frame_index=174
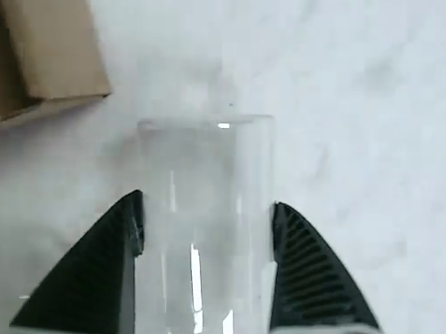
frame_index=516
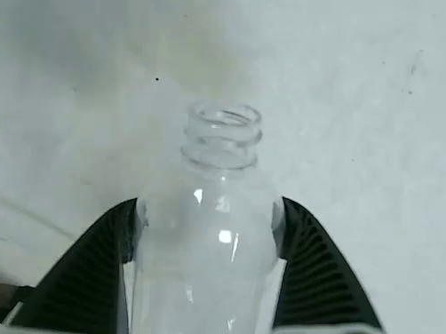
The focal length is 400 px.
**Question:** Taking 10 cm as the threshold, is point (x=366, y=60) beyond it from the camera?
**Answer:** yes

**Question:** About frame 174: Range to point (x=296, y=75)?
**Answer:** Somewhere near 14 cm.

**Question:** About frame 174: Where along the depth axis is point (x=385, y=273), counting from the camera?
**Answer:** I'd estimate 15 cm.

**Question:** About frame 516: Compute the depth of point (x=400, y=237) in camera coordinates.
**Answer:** 18 cm from the camera.

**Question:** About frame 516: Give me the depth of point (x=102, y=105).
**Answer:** Estimated at 16 cm.

